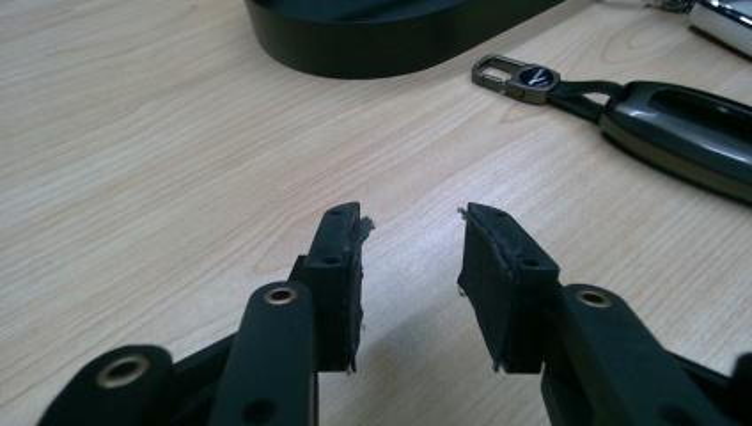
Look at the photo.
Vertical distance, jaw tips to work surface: 3.2 cm.
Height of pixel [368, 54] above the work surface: 1.5 cm.
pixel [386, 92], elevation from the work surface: 0.0 cm.
